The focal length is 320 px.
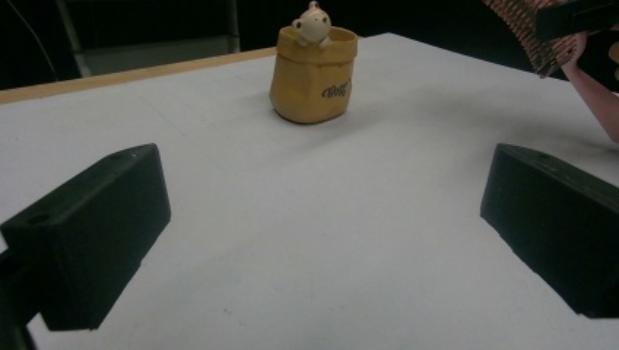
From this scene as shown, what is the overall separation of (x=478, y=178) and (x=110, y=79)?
1.457ft

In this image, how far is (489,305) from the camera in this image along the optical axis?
16.5 cm

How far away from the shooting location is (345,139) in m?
0.296

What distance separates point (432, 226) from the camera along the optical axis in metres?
0.211

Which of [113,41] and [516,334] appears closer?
[516,334]

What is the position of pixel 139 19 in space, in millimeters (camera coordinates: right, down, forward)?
(-785, -722, 1456)

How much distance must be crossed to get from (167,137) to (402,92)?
284 mm

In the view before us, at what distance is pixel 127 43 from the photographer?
4.817 ft

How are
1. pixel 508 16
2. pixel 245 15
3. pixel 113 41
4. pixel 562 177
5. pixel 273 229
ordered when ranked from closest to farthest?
pixel 562 177 → pixel 273 229 → pixel 508 16 → pixel 113 41 → pixel 245 15

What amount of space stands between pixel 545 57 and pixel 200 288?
12.28 inches

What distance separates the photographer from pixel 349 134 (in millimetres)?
304

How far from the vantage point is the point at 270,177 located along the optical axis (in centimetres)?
24.1

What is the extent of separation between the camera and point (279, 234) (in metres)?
0.195

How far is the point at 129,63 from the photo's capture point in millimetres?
1514

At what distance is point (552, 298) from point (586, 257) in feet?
0.481

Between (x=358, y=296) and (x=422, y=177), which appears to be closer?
(x=358, y=296)

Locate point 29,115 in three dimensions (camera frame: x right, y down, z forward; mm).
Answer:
(-257, -54, 290)

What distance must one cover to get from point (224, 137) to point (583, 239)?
0.262 meters

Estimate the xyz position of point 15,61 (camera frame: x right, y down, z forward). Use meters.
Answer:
(-1.178, -0.454, 1.263)

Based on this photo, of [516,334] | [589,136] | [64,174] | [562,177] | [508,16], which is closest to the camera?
[562,177]

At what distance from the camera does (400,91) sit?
0.408 meters

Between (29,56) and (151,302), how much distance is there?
1.640m

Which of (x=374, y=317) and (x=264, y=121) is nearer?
(x=374, y=317)
